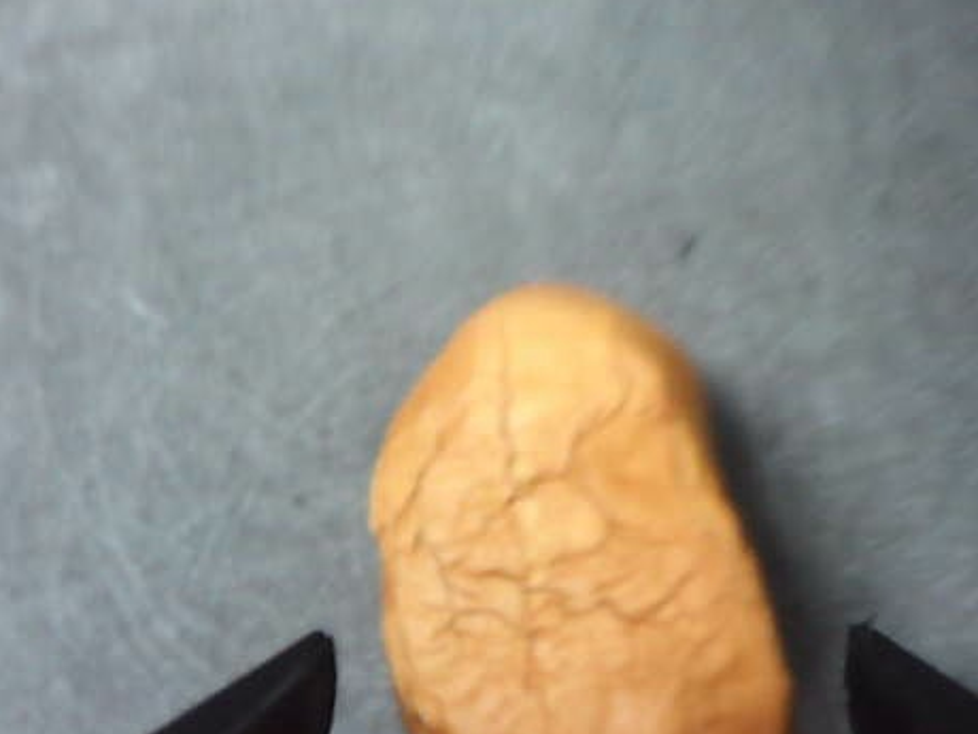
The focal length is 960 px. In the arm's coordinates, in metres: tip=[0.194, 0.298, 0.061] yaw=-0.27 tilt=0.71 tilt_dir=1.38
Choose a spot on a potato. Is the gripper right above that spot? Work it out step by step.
Potato: at (572, 628)
Spot straight below the gripper: (596, 661)
Error right in the image ≈ -0.003 m
Error up in the image ≈ 0.003 m
Image right, in the arm's axes = (cos(yaw), sin(yaw)) = (cos(-0.27), sin(-0.27)) = (0.964, -0.267)
Image up, in the arm's axes = (-sin(yaw), cos(yaw)) = (0.267, 0.964)
Move = error right × image right + error up × image up = -0.003 × (0.964, -0.267) + 0.003 × (0.267, 0.964) = (-0.002, 0.004) m
Target = tip + move = (0.194, 0.298) + (-0.002, 0.004) = (0.192, 0.302) m
Distance to move = √((-0.002)² + 0.004²) = 0.004 m
Lined up (within 0.02 m)? 0.004 < 0.02, so yes
